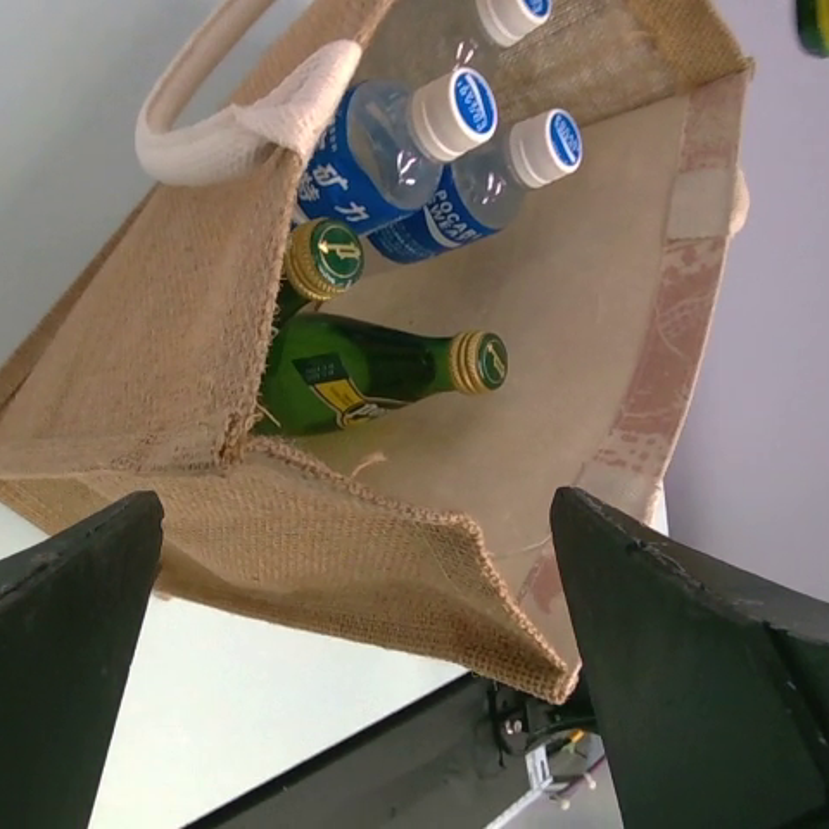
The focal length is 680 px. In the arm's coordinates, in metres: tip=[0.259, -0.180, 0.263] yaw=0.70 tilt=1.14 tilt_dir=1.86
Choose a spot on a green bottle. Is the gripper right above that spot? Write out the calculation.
Green bottle: at (339, 372)
Where the gripper would land: (329, 499)
Gap right in the image ≈ 0.106 m
Gap up in the image ≈ 0.059 m
Image right, in the arm's axes = (cos(yaw), sin(yaw)) = (cos(0.70), sin(0.70)) = (0.765, 0.644)
Image up, in the arm's axes = (-sin(yaw), cos(yaw)) = (-0.644, 0.765)
Move = gap right × image right + gap up × image up = 0.106 × (0.765, 0.644) + 0.059 × (-0.644, 0.765) = (0.043, 0.113) m
New position = tip + move = (0.259, -0.180) + (0.043, 0.113) = (0.302, -0.067) m
Distance to move = √(0.043² + 0.113²) = 0.121 m
Lined up (within 0.02 m)? 0.121 ≥ 0.02, so no
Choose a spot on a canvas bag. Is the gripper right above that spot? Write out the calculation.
Canvas bag: at (418, 553)
Where the gripper would land: (329, 499)
Gap right in the image ≈ 0.049 m
Gap up in the image ≈ -0.016 m
Image right, in the arm's axes = (cos(yaw), sin(yaw)) = (cos(0.70), sin(0.70)) = (0.765, 0.644)
Image up, in the arm's axes = (-sin(yaw), cos(yaw)) = (-0.644, 0.765)
Move = gap right × image right + gap up × image up = 0.049 × (0.765, 0.644) + (-0.016) × (-0.644, 0.765) = (0.048, 0.019) m
New position = tip + move = (0.259, -0.180) + (0.048, 0.019) = (0.307, -0.161) m
Distance to move = √(0.048² + 0.019²) = 0.052 m
Lined up (within 0.02 m)? 0.052 ≥ 0.02, so no
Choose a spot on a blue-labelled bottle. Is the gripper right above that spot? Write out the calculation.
Blue-labelled bottle: at (484, 185)
Where the gripper would land: (329, 499)
Gap right in the image ≈ 0.153 m
Gap up in the image ≈ 0.148 m
Image right, in the arm's axes = (cos(yaw), sin(yaw)) = (cos(0.70), sin(0.70)) = (0.765, 0.644)
Image up, in the arm's axes = (-sin(yaw), cos(yaw)) = (-0.644, 0.765)
Move = gap right × image right + gap up × image up = 0.153 × (0.765, 0.644) + 0.148 × (-0.644, 0.765) = (0.022, 0.212) m
New position = tip + move = (0.259, -0.180) + (0.022, 0.212) = (0.281, 0.032) m
Distance to move = √(0.022² + 0.212²) = 0.213 m
Lined up (within 0.02 m)? 0.213 ≥ 0.02, so no
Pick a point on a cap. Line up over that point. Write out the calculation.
Cap: at (453, 111)
Where the gripper would land: (329, 499)
Gap right in the image ≈ 0.092 m
Gap up in the image ≈ 0.148 m
Image right, in the arm's axes = (cos(yaw), sin(yaw)) = (cos(0.70), sin(0.70)) = (0.765, 0.644)
Image up, in the arm's axes = (-sin(yaw), cos(yaw)) = (-0.644, 0.765)
Move = gap right × image right + gap up × image up = 0.092 × (0.765, 0.644) + 0.148 × (-0.644, 0.765) = (-0.025, 0.172) m
New position = tip + move = (0.259, -0.180) + (-0.025, 0.172) = (0.234, -0.008) m
Distance to move = √((-0.025)² + 0.172²) = 0.174 m
Lined up to begin with (within 0.02 m)? 0.174 ≥ 0.02, so no
